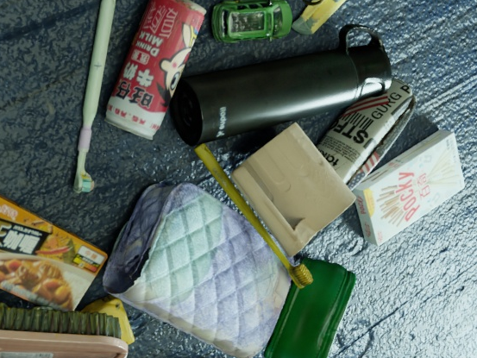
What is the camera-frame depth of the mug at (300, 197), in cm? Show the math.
Edge pixels: (260, 147), (324, 227)
True span across the line of sight ≈ 10.6 cm
Span in pixels = sqrt((324 - 260)^2 + (227 - 147)^2) = 102 px
Focal length ≈ 790 px
Depth = focal length * true span / span in pixels = 790 * 10.6 / 102 = 82.1 cm
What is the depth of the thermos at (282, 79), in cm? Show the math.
Edge pixels: (173, 121), (387, 52)
True span across the line of sight ≈ 23.3 cm
Span in pixels = sqrt((387 - 173)^2 + (121 - 52)^2) = 225 px
Depth = focal length * true span / span in pixels = 790 * 23.3 / 225 = 81.8 cm
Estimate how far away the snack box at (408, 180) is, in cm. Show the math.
Edge pixels: (359, 220), (458, 152)
True span across the line of sight ≈ 15.1 cm
Span in pixels = sqrt((458 - 359)^2 + (220 - 152)^2) = 120 px
Depth = focal length * true span / span in pixels = 790 * 15.1 / 120 = 99.4 cm
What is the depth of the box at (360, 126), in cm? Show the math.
Edge pixels: (407, 83), (337, 174)
True span across the line of sight ≈ 13.2 cm
Span in pixels = sqrt((407 - 337)^2 + (174 - 83)^2) = 115 px
Depth = focal length * true span / span in pixels = 790 * 13.2 / 115 = 90.7 cm
